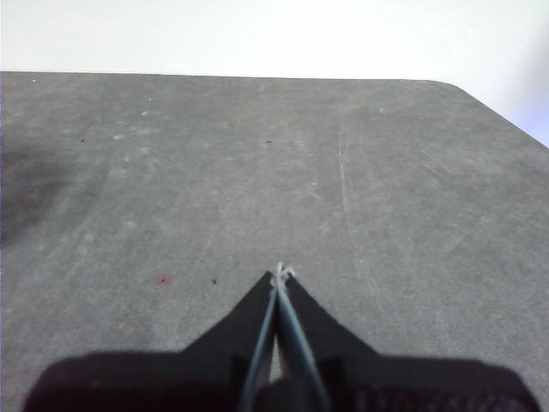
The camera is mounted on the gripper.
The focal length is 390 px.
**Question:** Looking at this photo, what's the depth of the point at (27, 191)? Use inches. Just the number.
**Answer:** 14.7

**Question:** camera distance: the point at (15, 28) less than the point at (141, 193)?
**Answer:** No

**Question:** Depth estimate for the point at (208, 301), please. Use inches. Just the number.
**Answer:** 10.8

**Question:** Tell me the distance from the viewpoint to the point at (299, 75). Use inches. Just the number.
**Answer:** 28.7

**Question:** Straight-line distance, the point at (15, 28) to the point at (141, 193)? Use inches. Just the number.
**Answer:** 19.3

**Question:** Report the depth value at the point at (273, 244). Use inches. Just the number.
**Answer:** 13.0

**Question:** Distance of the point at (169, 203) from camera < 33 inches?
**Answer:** Yes

